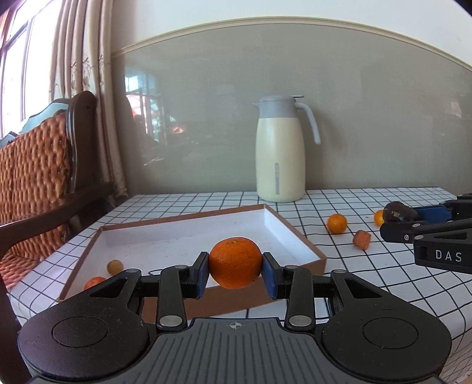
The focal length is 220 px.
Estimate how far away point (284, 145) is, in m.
0.518
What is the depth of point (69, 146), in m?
0.546
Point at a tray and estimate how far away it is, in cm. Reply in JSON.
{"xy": [295, 236], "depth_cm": 32.1}
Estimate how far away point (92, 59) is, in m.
0.544
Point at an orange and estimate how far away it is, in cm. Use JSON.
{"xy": [235, 262], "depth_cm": 12.9}
